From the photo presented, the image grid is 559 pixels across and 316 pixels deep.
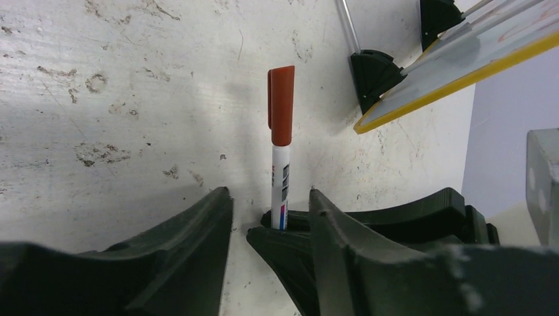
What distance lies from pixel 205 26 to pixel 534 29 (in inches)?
6.62

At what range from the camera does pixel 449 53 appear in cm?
21.4

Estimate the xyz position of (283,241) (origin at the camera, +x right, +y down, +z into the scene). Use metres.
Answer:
(0.004, 0.048, 0.172)

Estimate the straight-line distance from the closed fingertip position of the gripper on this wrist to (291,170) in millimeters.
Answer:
74

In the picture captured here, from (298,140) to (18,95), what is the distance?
0.163m

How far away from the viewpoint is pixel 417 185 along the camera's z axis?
0.409 metres

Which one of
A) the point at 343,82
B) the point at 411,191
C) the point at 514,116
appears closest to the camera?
the point at 343,82

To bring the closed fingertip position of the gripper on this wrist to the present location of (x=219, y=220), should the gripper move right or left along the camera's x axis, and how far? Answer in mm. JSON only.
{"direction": "left", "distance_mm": 21}

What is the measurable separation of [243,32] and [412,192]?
0.331m

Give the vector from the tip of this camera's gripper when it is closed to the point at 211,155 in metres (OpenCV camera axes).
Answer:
(-0.035, -0.020, 0.022)

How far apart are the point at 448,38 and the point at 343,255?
282mm

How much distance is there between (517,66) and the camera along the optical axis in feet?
1.841

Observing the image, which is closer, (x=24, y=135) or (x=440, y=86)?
(x=24, y=135)

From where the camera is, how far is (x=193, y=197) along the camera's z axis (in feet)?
0.548

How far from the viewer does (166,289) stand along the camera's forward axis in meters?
0.069

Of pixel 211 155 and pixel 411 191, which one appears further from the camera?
pixel 411 191

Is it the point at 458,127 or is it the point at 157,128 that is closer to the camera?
the point at 157,128

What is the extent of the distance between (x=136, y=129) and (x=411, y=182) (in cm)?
35.7

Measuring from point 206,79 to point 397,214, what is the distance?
0.441 ft

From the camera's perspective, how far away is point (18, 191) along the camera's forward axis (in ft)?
0.371

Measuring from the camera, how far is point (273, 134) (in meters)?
0.152

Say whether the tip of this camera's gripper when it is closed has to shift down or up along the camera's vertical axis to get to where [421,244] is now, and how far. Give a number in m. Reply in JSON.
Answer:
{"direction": "down", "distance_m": 0.028}

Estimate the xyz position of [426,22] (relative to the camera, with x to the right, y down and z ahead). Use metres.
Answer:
(0.177, -0.166, 0.336)

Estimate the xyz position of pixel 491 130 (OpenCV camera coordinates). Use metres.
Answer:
(0.453, -0.066, 0.598)

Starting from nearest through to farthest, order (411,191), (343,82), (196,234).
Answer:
(196,234) → (343,82) → (411,191)

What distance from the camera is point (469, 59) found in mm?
168

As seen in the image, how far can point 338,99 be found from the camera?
251 mm
